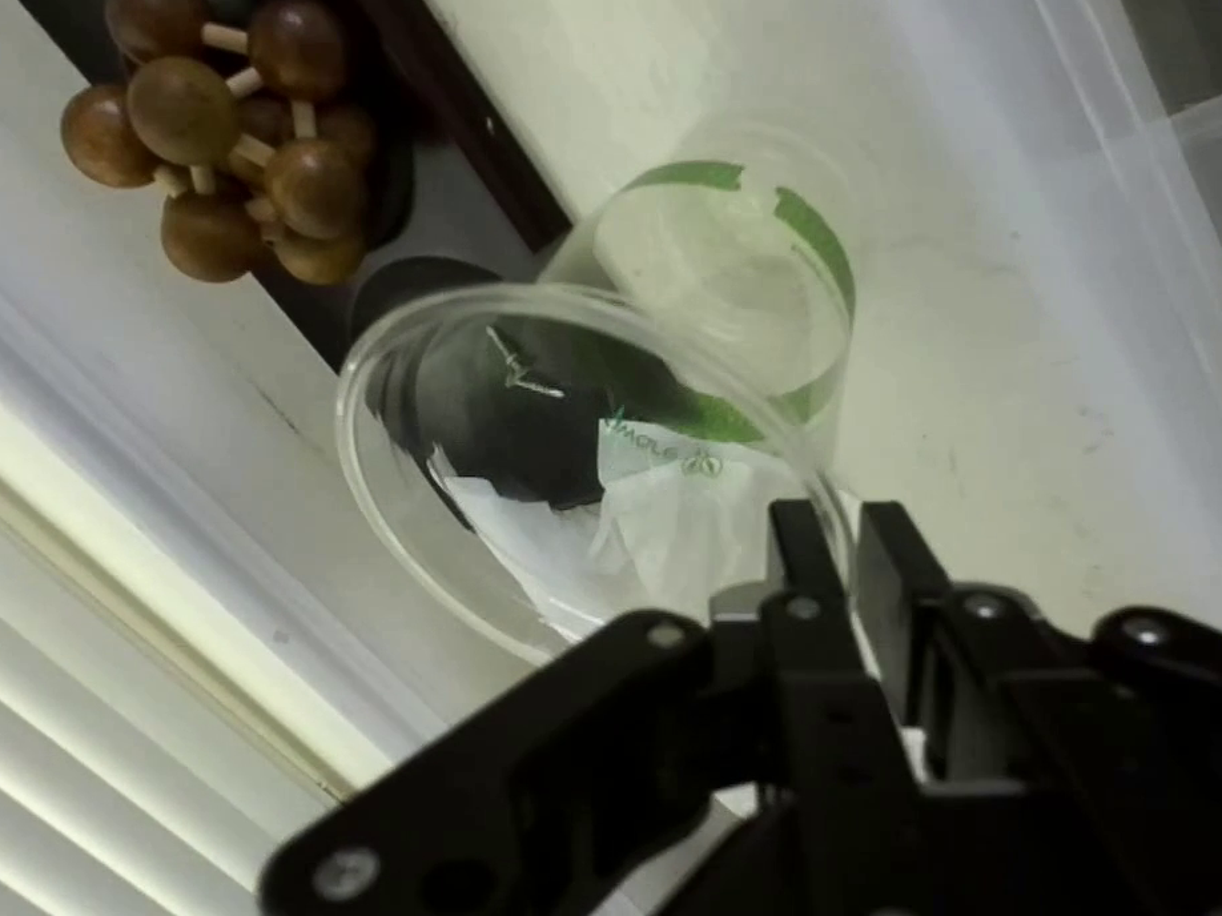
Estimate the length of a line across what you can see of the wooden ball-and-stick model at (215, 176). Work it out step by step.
Real span ≈ 6.0 cm
Edges: (196, 277), (244, 31)
Apparent span = √((244 − 196)² + (277 − 31)²) = 251 px
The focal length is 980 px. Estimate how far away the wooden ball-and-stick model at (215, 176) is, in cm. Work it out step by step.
Distance = focal length × real span / apparent span = 980 × 6.0 / 251 = 23.4 cm
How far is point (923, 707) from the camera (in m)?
0.134
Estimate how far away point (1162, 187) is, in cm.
34.1
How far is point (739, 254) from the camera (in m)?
0.241
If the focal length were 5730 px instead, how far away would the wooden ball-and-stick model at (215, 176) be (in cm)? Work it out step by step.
Distance = focal length × real span / apparent span = 5730 × 6.0 / 251 = 137.0 cm
